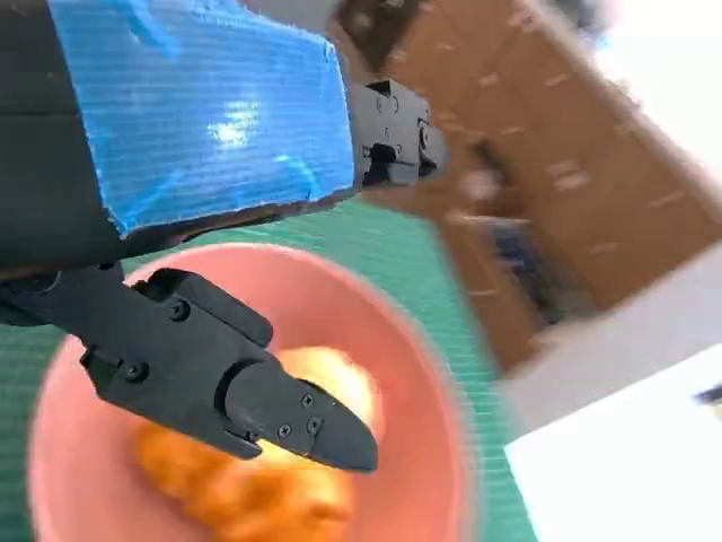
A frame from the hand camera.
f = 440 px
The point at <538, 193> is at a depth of 5.3 ft.
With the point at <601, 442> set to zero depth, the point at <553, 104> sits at 2.2 ft.
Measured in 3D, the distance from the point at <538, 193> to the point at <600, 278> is 1.2 ft.
